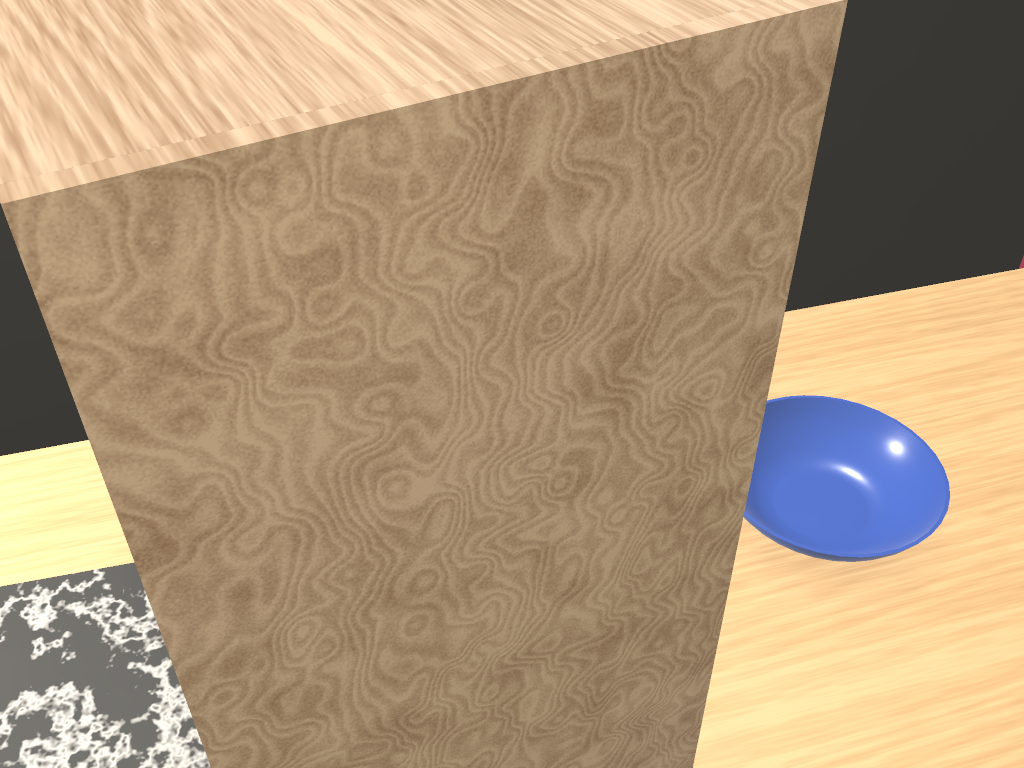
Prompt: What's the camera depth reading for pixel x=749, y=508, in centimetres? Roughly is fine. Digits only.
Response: 83

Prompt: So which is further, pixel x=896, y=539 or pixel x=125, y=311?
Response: pixel x=896, y=539

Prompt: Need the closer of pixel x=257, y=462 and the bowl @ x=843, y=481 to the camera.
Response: pixel x=257, y=462

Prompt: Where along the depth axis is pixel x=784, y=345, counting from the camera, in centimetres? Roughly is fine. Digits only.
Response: 102

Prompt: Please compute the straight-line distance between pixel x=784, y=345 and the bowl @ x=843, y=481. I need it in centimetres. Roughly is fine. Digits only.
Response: 19

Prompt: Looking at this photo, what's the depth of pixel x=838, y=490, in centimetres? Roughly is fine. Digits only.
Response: 86

